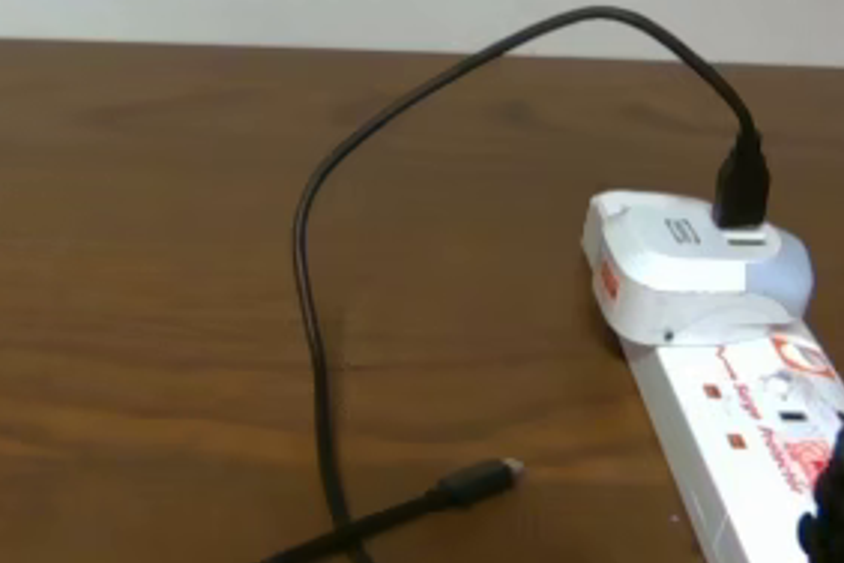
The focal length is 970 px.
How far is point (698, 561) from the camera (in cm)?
28.4
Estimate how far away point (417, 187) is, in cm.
46.6
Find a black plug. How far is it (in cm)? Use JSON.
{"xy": [743, 178], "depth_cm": 33.4}
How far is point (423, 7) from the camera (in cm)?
59.9
